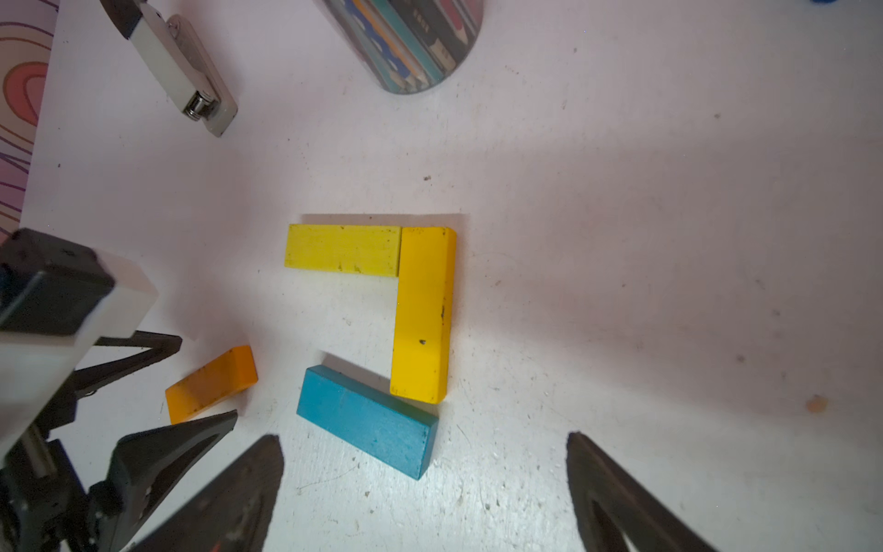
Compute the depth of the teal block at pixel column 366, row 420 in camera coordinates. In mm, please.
185 mm
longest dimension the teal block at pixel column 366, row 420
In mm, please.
92 mm
